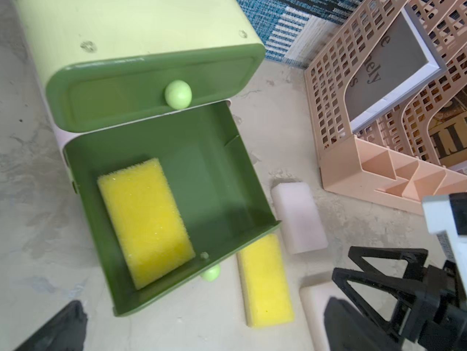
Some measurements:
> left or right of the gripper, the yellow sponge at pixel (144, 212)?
My answer: left.
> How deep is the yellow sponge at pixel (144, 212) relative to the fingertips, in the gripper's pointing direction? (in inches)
6.0 inches from the fingertips.
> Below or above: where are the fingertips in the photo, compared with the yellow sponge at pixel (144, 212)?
In the photo, the fingertips are below the yellow sponge at pixel (144, 212).
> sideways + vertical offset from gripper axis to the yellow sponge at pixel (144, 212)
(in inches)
Go 2.7 inches left and 2.5 inches down.
